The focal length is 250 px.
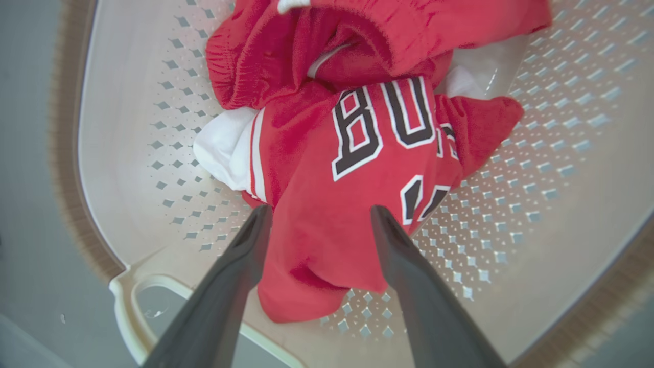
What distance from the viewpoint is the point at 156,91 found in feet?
0.480

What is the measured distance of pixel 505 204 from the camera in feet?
0.465

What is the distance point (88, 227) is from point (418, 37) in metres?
0.184

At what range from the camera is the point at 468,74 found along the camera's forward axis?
0.590ft

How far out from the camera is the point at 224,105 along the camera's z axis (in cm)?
17.5

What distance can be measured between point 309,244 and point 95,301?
1.441ft

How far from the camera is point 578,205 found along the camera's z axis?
9.9 centimetres

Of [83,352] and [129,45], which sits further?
[83,352]

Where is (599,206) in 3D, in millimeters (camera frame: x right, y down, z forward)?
(105, 4, 90)

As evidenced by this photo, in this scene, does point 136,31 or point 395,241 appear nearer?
point 395,241

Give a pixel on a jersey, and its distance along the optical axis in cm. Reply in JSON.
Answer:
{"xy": [327, 204], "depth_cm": 12.2}

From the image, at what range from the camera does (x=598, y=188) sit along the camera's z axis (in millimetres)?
93

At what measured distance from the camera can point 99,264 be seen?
117mm

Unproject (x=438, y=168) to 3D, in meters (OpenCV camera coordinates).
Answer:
(0.068, -0.016, 0.152)

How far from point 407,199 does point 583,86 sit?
0.107 metres

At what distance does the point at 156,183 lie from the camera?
0.531 ft

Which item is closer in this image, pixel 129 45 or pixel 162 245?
pixel 129 45

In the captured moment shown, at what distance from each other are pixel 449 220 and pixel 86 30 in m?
0.235
